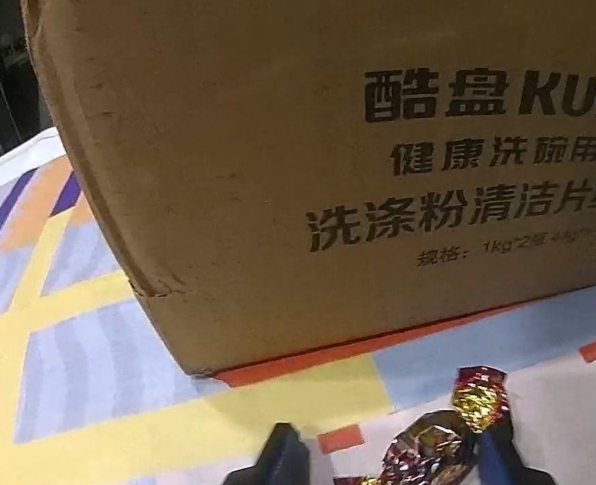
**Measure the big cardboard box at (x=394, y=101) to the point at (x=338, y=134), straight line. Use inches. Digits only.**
0.5

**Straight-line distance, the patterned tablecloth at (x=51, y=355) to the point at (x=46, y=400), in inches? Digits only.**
1.0

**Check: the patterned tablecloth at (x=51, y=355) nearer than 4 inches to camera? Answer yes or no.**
no

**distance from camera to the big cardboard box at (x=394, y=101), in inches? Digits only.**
3.4

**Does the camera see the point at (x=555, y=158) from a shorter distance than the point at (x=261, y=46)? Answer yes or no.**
no

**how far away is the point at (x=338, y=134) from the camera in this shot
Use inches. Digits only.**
3.5

